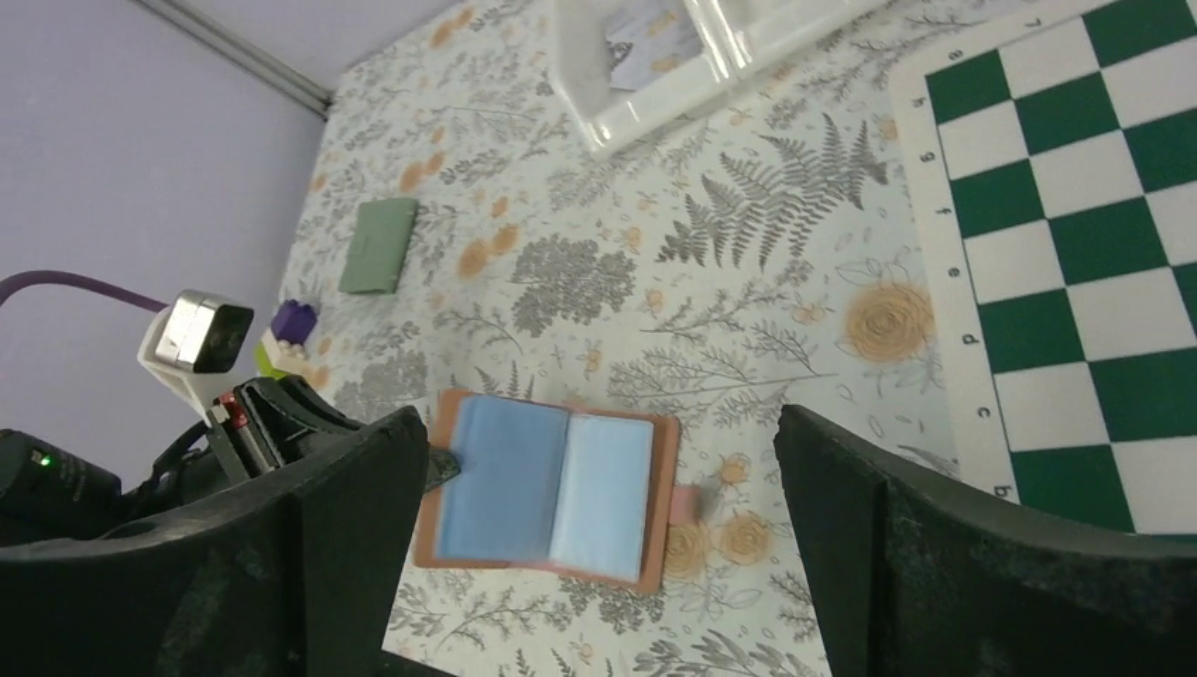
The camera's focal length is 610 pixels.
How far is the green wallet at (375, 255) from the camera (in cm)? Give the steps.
Physical size ~ 10.4 cm
Opposite edges: (366, 292), (390, 199)
Size in pixels = sqrt((390 - 366)**2 + (292 - 199)**2) = 96 px
Depth = focal length * physical size / size in pixels = 610 * 10.4 / 96 = 66.1 cm
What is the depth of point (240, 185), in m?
0.85
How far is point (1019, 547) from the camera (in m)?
0.06
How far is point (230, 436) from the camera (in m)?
0.32
